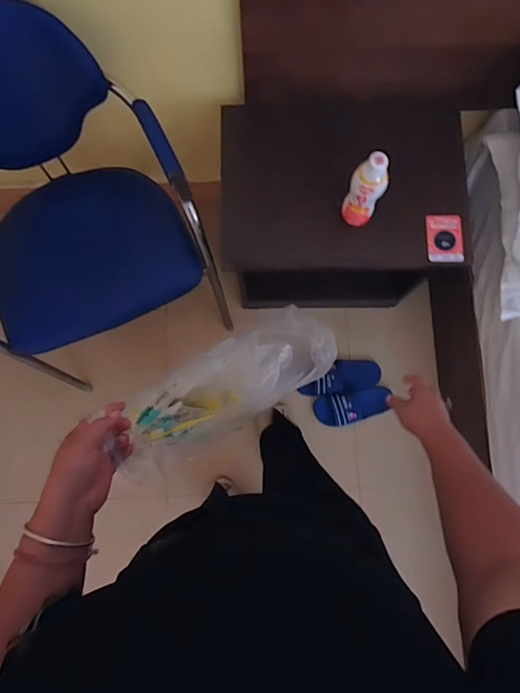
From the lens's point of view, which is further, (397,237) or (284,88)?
(397,237)

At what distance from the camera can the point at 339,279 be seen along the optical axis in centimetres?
124.4

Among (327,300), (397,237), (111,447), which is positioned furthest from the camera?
(327,300)

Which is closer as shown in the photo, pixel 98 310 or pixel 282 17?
pixel 282 17

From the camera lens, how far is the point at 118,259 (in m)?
1.01

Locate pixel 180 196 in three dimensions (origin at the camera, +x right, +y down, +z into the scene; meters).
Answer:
(-0.152, -0.287, 0.812)

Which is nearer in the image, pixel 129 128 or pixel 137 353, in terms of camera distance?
pixel 129 128

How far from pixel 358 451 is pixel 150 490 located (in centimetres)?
63.3

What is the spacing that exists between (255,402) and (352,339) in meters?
0.62

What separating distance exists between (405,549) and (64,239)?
1.21 metres

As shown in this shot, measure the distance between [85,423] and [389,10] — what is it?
2.769 ft

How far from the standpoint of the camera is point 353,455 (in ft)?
4.27

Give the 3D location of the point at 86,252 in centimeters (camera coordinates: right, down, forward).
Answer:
(-40.8, -22.0, 99.6)

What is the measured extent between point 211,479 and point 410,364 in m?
0.72

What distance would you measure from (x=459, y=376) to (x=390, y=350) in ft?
0.70

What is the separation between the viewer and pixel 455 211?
92.8 centimetres

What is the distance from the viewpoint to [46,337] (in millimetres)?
965

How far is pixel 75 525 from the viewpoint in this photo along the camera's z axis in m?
0.42

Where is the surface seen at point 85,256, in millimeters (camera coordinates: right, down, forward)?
(-411, -212, 997)

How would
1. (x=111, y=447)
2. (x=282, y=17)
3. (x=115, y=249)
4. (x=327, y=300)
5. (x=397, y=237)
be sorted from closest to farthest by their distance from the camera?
(x=111, y=447), (x=282, y=17), (x=397, y=237), (x=115, y=249), (x=327, y=300)

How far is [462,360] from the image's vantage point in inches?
47.70

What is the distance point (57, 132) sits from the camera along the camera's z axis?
94.7 centimetres

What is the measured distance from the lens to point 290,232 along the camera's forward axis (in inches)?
36.29
